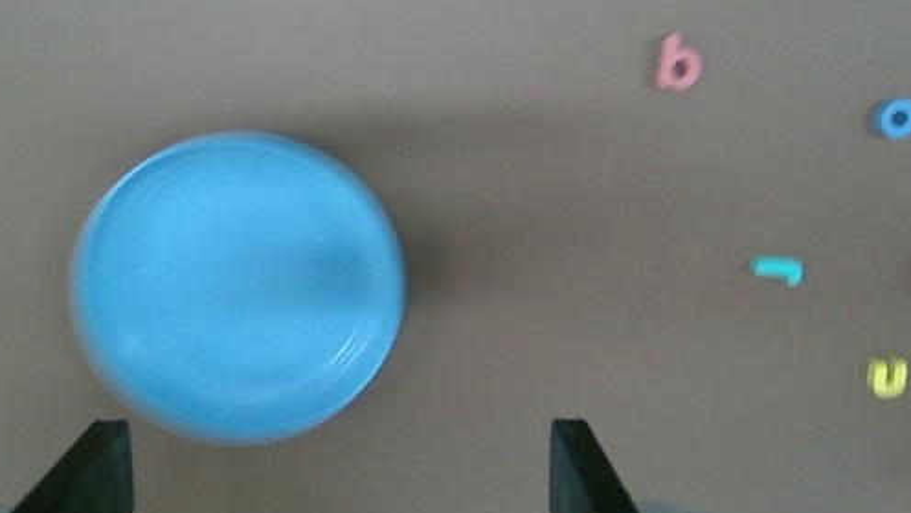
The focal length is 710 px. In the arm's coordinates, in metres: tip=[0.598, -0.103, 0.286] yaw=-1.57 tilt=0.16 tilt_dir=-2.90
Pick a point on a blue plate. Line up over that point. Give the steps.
Blue plate: at (237, 267)
Spot straight below the gripper: (352, 153)
Gap right in the image: about -0.075 m
Gap up in the image: about -0.070 m
Image right, in the arm's axes = (cos(yaw), sin(yaw)) = (cos(-1.57), sin(-1.57)) = (0.001, -1.000)
Image up, in the arm's axes = (-sin(yaw), cos(yaw)) = (1.000, 0.001)
Move = gap right * image right + gap up * image up = -0.075 * (0.001, -1.000) + (-0.070) * (1.000, 0.001) = (-0.070, 0.075) m
Target = tip + move = (0.598, -0.103) + (-0.070, 0.075) = (0.528, -0.028) m
Length of the move = sqrt((-0.070)^2 + 0.075^2) = 0.103 m
Already lined up (within 0.02 m)? 0.103 >= 0.02, so no
